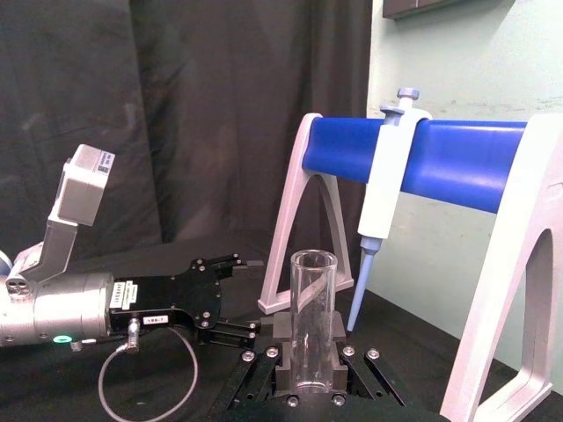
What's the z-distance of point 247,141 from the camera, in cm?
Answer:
77.9
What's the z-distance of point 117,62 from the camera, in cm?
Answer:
61.2
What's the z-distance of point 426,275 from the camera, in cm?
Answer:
82.8
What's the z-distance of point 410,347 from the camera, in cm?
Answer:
43.7
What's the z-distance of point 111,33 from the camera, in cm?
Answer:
59.2
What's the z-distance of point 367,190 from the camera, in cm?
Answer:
32.6
